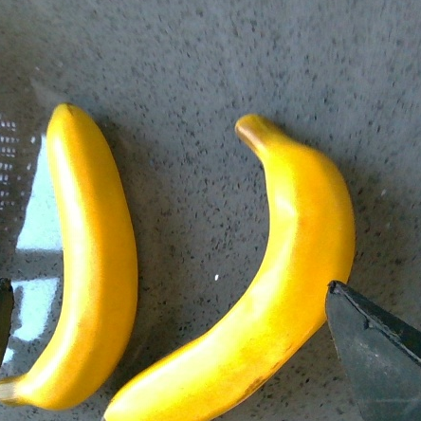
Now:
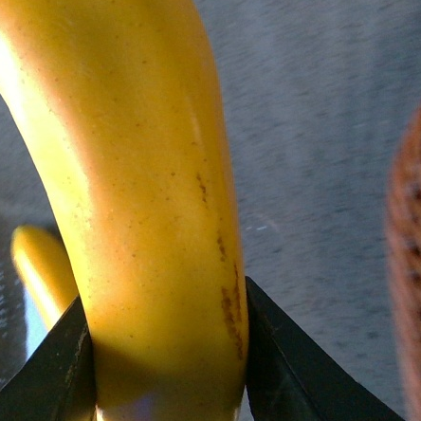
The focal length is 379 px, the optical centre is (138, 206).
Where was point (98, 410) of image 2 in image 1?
out of view
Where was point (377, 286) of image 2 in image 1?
out of view
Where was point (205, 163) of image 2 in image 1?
moved
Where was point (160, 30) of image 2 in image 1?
moved
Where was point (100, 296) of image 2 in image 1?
moved
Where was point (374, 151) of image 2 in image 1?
out of view
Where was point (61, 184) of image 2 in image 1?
moved
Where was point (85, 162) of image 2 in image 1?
moved
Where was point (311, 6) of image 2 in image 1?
out of view
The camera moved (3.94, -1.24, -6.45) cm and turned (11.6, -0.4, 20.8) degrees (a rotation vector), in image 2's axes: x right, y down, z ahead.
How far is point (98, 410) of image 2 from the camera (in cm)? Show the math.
In image 1: out of view, so can't triangulate
Depth by eye ≈ 8.4 cm
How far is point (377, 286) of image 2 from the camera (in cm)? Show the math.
In image 1: out of view, so can't triangulate
Depth by eye ≈ 21.0 cm
